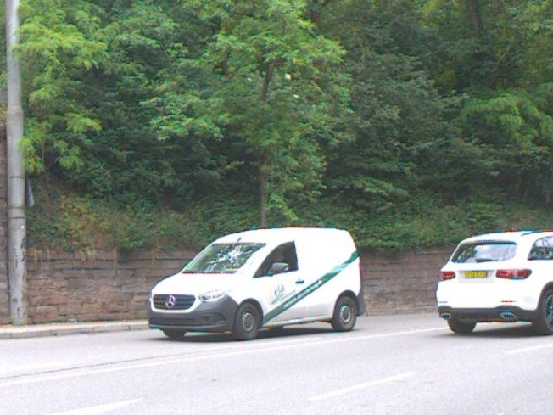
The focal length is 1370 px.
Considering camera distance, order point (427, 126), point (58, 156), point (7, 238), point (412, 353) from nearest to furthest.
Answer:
point (412, 353)
point (7, 238)
point (58, 156)
point (427, 126)

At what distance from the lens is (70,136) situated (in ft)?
101

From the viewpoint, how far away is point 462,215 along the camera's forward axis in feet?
126

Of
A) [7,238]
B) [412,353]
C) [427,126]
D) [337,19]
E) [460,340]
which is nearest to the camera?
[412,353]

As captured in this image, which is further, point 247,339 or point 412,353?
point 247,339

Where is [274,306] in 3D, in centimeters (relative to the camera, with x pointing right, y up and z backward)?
(-5, -159, -2313)

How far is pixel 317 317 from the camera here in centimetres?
2414

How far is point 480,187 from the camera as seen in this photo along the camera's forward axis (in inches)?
1548

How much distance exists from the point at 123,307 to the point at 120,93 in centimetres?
509

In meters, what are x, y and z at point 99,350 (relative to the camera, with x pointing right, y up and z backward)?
(-2.66, -2.04, -20.40)

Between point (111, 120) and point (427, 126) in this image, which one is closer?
point (111, 120)

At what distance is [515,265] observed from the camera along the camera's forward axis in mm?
22258

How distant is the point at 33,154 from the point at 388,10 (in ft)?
60.4

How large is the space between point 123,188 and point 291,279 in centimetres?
989

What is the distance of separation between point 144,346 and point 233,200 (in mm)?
12857

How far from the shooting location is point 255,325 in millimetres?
22774

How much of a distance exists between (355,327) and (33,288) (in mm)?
7716

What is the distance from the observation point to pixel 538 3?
3796 cm

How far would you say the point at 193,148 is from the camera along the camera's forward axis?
33176mm

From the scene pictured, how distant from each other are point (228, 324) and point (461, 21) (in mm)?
21162

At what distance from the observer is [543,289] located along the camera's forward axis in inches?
889

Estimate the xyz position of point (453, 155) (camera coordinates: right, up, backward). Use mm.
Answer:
(5005, 1402, -39617)

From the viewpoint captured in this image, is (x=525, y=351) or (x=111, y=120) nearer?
(x=525, y=351)
